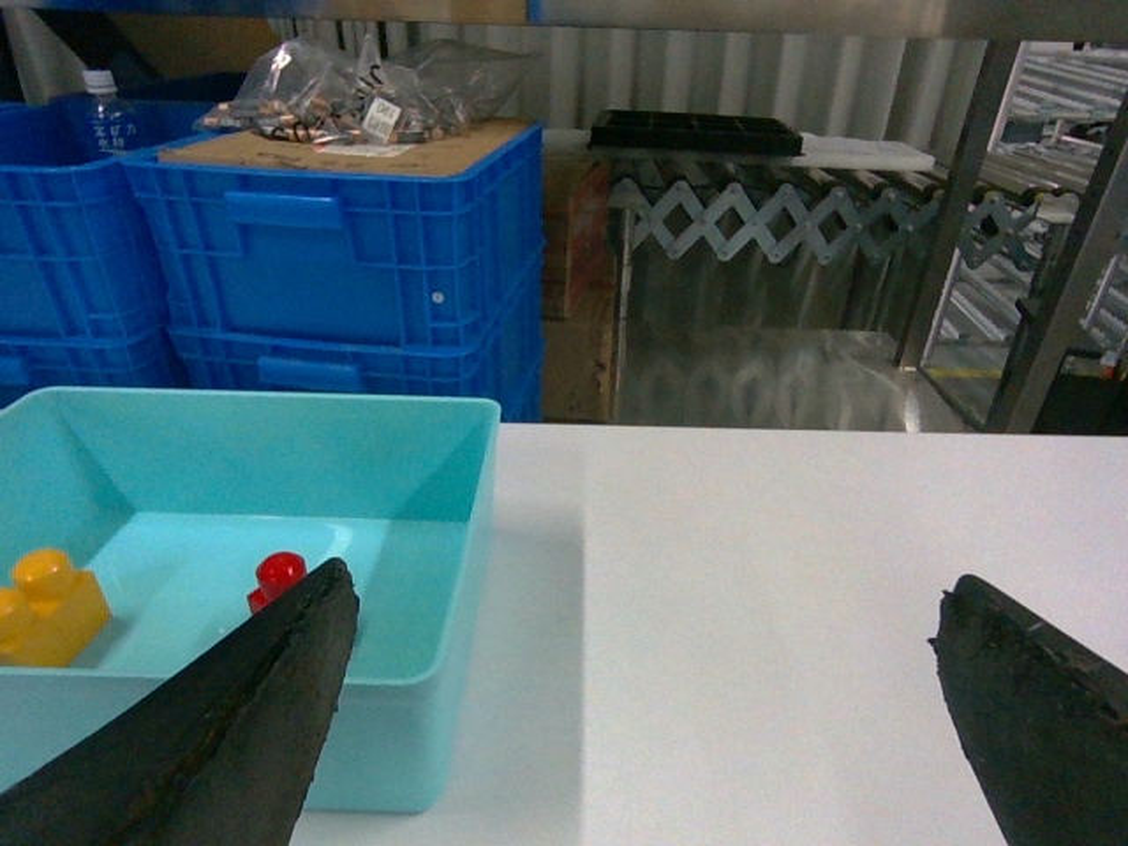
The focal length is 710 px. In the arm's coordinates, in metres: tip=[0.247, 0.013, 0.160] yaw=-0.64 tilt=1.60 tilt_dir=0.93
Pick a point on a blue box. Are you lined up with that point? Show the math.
Blue box: pixel (423, 704)
Going straight down, the gripper lands: below the image
Gap right in the image ~ -0.070 m
Gap up in the image ~ 0.124 m
Image right, in the arm's axes = (cos(yaw), sin(yaw)) = (cos(-0.64), sin(-0.64)) = (0.802, -0.597)
Image up, in the arm's axes = (-sin(yaw), cos(yaw)) = (0.597, 0.802)
Move = gap right * image right + gap up * image up = -0.070 * (0.802, -0.597) + 0.124 * (0.597, 0.802) = (0.018, 0.141) m
Target = tip + move = (0.247, 0.013) + (0.018, 0.141) = (0.265, 0.154) m
Distance to move = sqrt(0.018**2 + 0.141**2) = 0.142 m
Lined up (within 0.02 m)? 0.142 >= 0.02, so no
